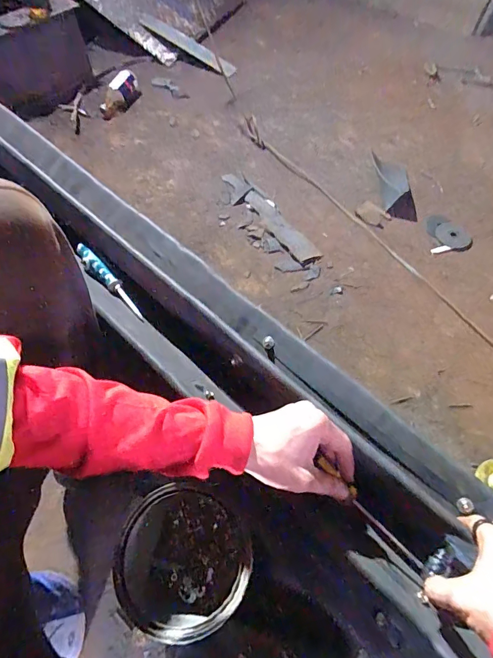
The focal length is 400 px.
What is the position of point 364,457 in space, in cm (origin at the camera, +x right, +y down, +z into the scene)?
(12.2, 13.3, 40.9)

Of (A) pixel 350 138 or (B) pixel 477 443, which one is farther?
(A) pixel 350 138

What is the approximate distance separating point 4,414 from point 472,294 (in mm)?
963

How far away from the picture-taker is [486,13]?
1462 mm

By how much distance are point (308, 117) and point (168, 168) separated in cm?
60.0

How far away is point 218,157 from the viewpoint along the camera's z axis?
1.211 m

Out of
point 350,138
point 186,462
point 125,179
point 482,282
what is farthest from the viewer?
point 350,138

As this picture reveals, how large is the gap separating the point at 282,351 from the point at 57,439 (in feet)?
0.979

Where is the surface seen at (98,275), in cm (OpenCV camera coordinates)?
(-21.8, -7.9, 58.1)

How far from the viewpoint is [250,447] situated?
35.7cm

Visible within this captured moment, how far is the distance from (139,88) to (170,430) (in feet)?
4.524

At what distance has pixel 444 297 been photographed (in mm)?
933

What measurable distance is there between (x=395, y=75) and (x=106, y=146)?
41.79 inches

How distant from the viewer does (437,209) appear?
110.5 cm

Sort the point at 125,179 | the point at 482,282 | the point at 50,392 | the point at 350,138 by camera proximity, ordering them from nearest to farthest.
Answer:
the point at 50,392
the point at 482,282
the point at 125,179
the point at 350,138

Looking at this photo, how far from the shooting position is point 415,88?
138.1cm

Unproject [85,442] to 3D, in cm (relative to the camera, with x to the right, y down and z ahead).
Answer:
(-13.1, 9.2, 32.1)

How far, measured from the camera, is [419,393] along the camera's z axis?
79.6 centimetres

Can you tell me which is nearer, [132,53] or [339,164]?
[339,164]

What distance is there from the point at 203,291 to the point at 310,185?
74.7 cm

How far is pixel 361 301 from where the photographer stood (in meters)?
0.913

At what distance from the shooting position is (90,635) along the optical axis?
606 mm

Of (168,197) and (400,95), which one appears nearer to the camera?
(168,197)
